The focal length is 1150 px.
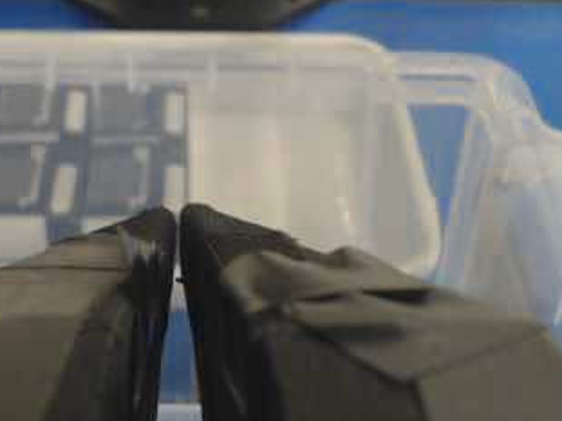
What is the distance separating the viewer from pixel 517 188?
0.401 meters

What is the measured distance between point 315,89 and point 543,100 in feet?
1.138

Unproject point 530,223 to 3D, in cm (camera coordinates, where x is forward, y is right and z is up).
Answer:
(38.7, 8.2, -0.4)

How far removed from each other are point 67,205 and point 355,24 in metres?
0.391

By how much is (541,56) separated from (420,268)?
1.189 feet

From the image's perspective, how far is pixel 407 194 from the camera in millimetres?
475

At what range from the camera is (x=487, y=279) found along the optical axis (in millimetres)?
438

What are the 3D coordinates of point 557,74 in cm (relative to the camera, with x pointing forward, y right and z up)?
(78.8, 18.7, 9.2)

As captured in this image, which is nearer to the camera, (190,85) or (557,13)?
(190,85)

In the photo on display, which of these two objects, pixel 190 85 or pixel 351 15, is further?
pixel 351 15

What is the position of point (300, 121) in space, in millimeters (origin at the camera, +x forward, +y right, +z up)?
(462, 8, 36)

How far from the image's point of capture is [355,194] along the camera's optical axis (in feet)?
1.582

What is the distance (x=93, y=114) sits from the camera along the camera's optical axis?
1.511 feet

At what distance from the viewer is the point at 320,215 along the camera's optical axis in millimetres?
495

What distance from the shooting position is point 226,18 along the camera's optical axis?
2.657 ft

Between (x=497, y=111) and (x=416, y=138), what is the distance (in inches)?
1.63

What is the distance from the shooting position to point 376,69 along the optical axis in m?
0.443

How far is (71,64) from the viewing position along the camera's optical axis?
0.442 meters

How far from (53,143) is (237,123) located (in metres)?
0.077

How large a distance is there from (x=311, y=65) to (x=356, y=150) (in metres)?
0.045
